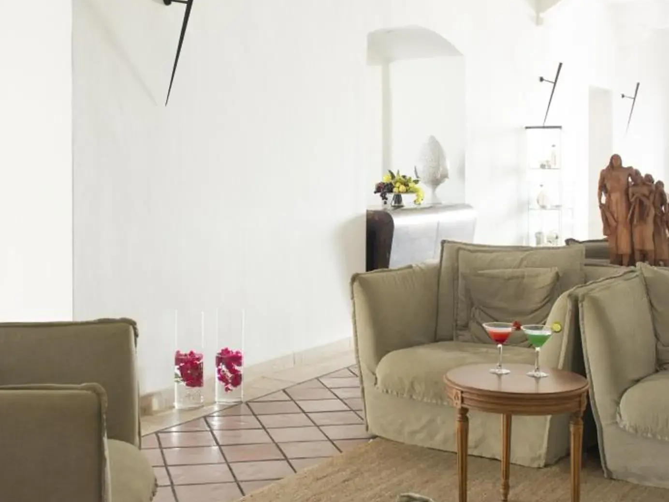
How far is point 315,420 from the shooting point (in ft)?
17.1

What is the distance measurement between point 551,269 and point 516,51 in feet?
18.2

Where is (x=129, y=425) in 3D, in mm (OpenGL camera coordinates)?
(-673, -570, -3260)

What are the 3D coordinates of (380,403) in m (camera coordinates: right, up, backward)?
(0.21, -0.72, -4.79)

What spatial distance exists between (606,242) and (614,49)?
8186mm

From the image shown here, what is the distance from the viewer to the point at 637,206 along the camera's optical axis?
5.04m

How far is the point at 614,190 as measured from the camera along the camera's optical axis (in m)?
5.06

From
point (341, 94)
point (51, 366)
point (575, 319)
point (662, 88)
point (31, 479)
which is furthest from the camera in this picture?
point (662, 88)

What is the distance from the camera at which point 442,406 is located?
179 inches

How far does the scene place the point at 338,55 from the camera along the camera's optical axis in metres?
6.94

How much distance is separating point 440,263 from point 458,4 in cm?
411

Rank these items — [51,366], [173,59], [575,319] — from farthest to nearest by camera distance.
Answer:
[173,59]
[575,319]
[51,366]

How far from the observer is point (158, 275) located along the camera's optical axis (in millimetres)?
5433

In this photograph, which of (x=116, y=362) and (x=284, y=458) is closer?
(x=116, y=362)

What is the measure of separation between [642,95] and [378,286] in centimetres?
1001

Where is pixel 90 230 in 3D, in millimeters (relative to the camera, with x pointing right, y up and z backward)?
(-1226, 103, -4938)

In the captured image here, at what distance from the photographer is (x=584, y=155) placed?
1181 cm

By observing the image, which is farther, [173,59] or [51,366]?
[173,59]

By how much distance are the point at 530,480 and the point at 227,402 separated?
6.32ft

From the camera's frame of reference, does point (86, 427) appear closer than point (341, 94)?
Yes

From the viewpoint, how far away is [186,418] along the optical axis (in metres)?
5.23

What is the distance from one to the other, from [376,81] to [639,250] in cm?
470

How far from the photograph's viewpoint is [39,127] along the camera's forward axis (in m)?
4.93
